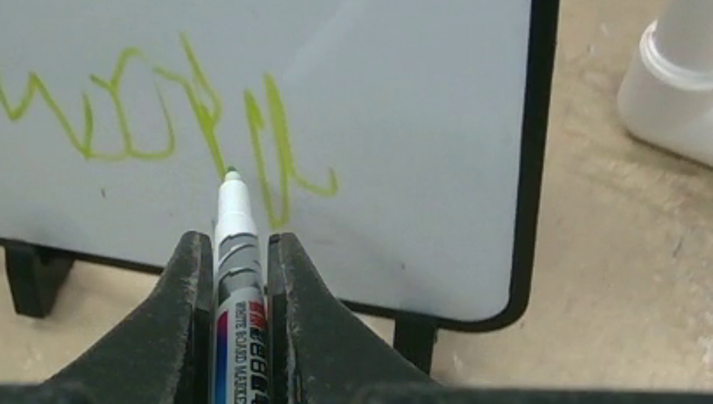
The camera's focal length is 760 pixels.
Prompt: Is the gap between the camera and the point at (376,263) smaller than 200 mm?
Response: No.

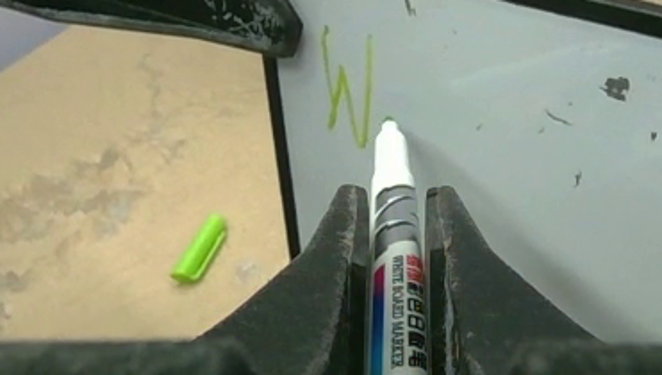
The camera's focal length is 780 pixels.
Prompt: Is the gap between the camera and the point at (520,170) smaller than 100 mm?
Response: No.

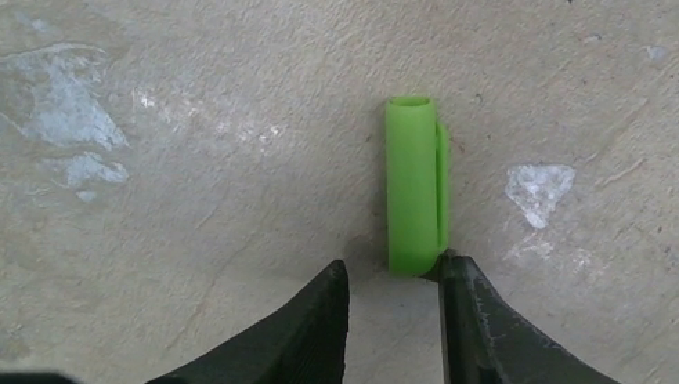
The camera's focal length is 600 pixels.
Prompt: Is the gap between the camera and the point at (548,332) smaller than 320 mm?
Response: Yes.

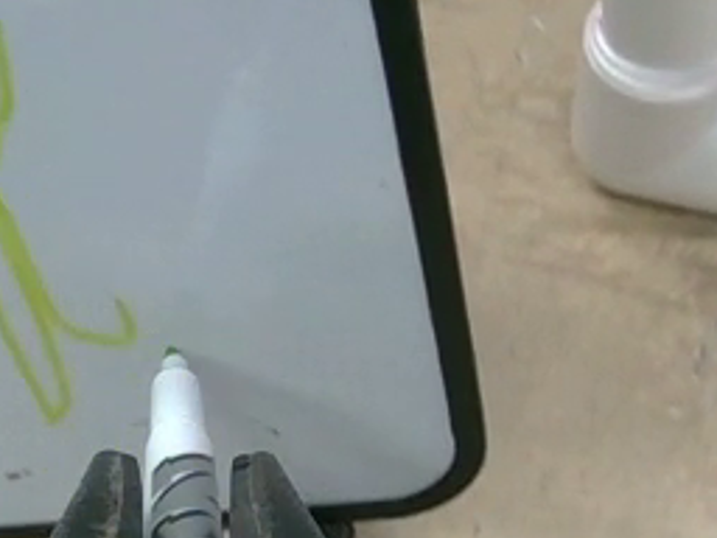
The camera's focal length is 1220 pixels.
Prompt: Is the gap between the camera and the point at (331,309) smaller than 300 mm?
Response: Yes.

